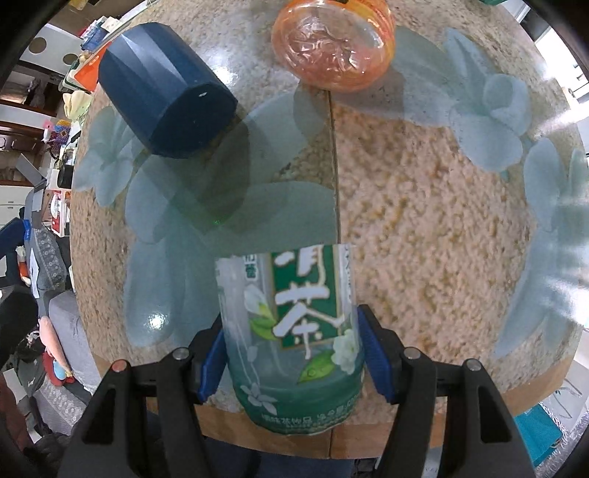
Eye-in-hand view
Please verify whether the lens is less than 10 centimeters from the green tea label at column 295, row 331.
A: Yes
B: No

A

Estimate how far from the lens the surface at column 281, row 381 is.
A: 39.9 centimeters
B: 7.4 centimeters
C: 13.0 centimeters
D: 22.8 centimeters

B

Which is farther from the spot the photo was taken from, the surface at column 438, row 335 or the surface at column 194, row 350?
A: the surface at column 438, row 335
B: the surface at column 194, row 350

A

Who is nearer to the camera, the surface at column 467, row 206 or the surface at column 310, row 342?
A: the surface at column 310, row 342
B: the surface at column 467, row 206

A

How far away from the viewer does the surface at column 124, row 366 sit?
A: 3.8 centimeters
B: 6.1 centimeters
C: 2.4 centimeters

B

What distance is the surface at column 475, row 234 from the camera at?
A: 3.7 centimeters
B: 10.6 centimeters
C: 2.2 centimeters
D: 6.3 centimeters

B

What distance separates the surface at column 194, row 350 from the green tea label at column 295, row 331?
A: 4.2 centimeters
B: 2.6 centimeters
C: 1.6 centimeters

A

